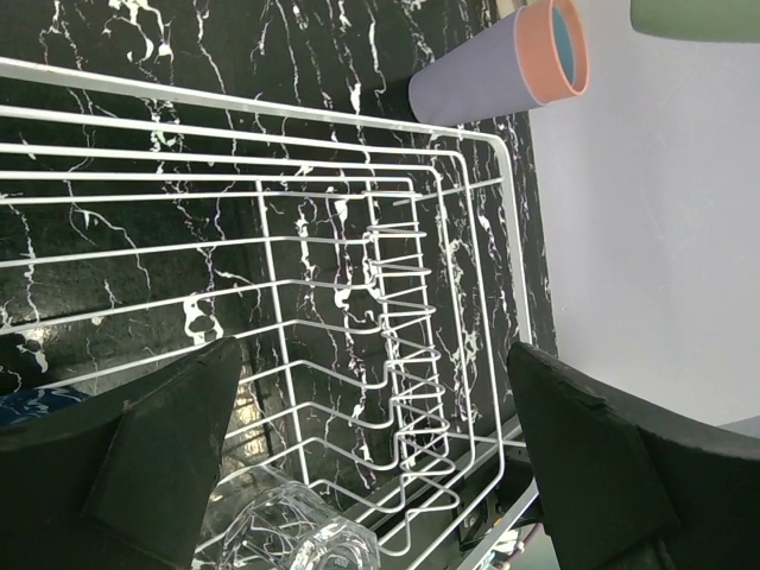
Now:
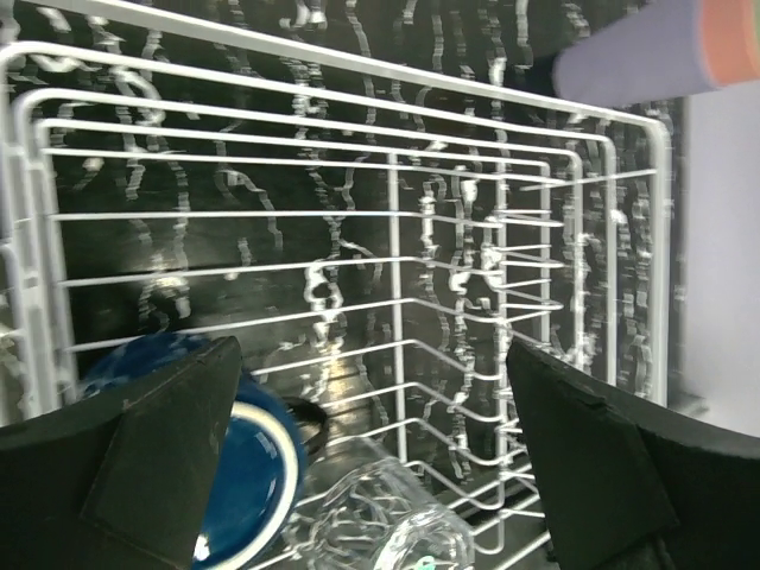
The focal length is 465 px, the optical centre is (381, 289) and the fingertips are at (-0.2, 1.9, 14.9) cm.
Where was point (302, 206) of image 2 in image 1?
[168, 240]
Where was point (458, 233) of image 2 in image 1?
[337, 252]
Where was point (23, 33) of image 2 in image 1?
out of view
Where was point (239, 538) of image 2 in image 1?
out of view
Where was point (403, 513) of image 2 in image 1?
[307, 534]
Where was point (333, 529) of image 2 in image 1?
[237, 567]
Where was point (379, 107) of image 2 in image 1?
[239, 138]
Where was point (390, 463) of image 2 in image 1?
[290, 487]
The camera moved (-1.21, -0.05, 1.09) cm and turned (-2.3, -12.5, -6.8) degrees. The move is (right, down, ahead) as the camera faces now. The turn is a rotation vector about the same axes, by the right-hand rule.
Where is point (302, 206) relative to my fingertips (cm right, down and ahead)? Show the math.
Same point in image 1: (168, 240)
Lens distortion: small, but the shift is too small to rely on once the turn is undone
Depth by eye ≈ 29.9 cm
Right of the camera = (x − centre x) × depth ÷ focal length = (302 − 381) × 29.9 ÷ 465 = -5.1 cm
Down from the camera = (y − centre y) × depth ÷ focal length = (206 − 289) × 29.9 ÷ 465 = -5.3 cm
From the fingertips = (right, down, depth) − fingertips = (-5.1, -5.3, 29.9) − (-0.2, 1.9, 14.9) = (-4.9, -7.2, 15.0) cm
Would closing now pinch that exact spot? no
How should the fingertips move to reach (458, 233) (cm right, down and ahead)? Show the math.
Same point in image 1: (337, 252)
Lens distortion: small, but the shift is too small to rely on once the turn is undone
Depth by eye ≈ 38.1 cm
Right of the camera = (x − centre x) × depth ÷ focal length = (458 − 381) × 38.1 ÷ 465 = 6.3 cm
Down from the camera = (y − centre y) × depth ÷ focal length = (233 − 289) × 38.1 ÷ 465 = -4.6 cm
From the fingertips = (right, down, depth) − fingertips = (6.3, -4.6, 38.1) − (-0.2, 1.9, 14.9) = (6.5, -6.5, 23.2) cm
Would closing now pinch that exact spot? no
